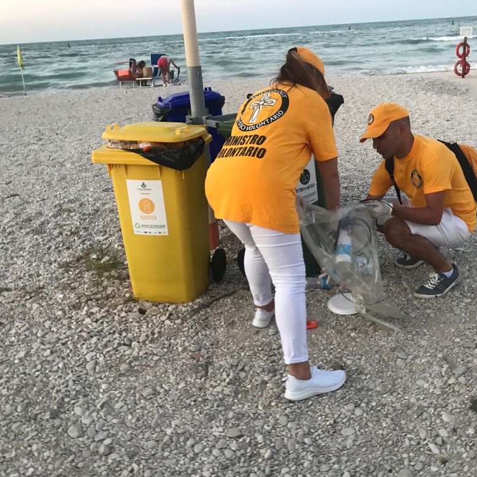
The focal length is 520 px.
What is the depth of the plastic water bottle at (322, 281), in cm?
345.7
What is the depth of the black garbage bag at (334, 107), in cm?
379.7
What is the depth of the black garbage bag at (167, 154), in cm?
285.7
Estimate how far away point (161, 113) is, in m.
4.047
